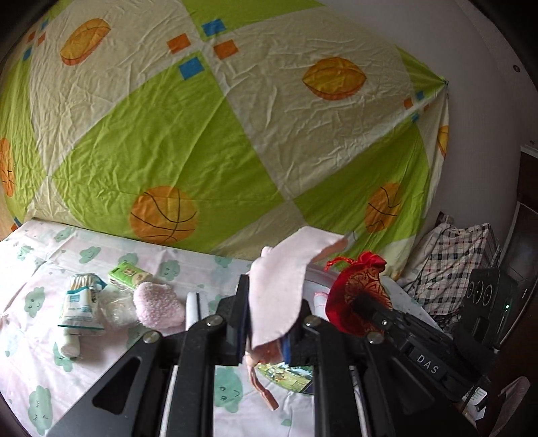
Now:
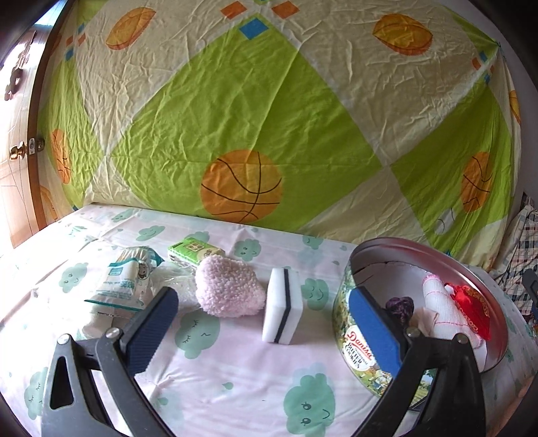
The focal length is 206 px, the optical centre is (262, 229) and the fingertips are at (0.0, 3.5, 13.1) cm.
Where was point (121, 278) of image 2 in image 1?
[81, 304]
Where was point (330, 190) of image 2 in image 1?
[238, 219]
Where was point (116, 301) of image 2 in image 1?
[82, 323]
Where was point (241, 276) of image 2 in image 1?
[166, 298]
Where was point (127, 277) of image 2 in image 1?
[85, 303]
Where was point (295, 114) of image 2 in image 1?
[212, 157]
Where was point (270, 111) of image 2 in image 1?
[191, 154]
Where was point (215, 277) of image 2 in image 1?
[148, 300]
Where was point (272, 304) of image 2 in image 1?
[189, 320]
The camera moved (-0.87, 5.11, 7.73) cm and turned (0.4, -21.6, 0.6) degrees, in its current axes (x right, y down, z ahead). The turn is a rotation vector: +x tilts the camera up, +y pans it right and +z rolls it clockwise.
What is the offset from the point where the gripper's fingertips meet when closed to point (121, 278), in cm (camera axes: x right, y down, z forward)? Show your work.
Match in image 1: (81, 304)
Lens distortion: too large to triangulate
Estimated depth ≈ 17.3 cm
Right of the camera ≈ -14.7 cm
Down from the camera ≈ 5.1 cm
Offset = (right, down, depth) - fingertips = (-14.7, 5.1, 17.3) - (0.0, 3.5, 13.1) = (-14.7, 1.6, 4.2) cm
Would the fingertips close on that exact spot? no
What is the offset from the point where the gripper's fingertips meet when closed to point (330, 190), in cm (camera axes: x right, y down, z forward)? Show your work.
Match in image 1: (238, 219)
Lens distortion: too large to triangulate
Estimated depth ≈ 34.3 cm
Right of the camera ≈ 11.9 cm
Down from the camera ≈ -7.0 cm
Offset = (right, down, depth) - fingertips = (11.9, -7.0, 34.3) - (0.0, 3.5, 13.1) = (11.9, -10.5, 21.2) cm
Would the fingertips close on that exact spot? no
